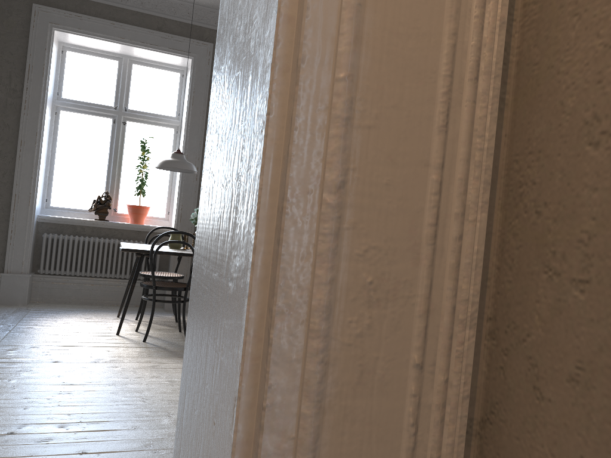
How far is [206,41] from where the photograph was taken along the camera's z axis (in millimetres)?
5834

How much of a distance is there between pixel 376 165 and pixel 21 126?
571 cm

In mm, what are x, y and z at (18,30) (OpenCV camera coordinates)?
(-3038, -1950, 5178)

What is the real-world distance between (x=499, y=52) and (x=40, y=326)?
4.80 metres

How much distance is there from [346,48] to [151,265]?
4.11 meters

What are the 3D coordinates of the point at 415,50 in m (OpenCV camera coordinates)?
(0.08, -0.16, 0.46)

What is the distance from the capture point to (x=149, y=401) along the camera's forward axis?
9.50ft

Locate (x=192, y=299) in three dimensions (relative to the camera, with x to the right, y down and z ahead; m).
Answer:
(-0.19, 0.10, 0.75)

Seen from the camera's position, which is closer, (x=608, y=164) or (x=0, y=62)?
(x=608, y=164)

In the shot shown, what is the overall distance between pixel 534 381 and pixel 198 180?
5.62 m

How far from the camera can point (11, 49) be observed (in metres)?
5.16

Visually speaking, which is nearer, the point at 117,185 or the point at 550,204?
the point at 550,204

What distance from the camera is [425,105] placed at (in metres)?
0.47

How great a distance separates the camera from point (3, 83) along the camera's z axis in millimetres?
5149

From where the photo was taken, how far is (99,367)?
3.44 metres

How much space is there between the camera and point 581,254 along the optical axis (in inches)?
17.3

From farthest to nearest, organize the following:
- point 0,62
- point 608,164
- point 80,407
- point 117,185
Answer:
point 117,185, point 0,62, point 80,407, point 608,164

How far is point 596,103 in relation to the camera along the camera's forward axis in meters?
0.44

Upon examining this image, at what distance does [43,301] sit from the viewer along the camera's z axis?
18.0 feet

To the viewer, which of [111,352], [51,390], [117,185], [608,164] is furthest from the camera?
[117,185]

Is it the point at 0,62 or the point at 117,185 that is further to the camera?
the point at 117,185

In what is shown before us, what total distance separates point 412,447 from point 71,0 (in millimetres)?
6092

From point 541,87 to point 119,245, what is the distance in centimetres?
584
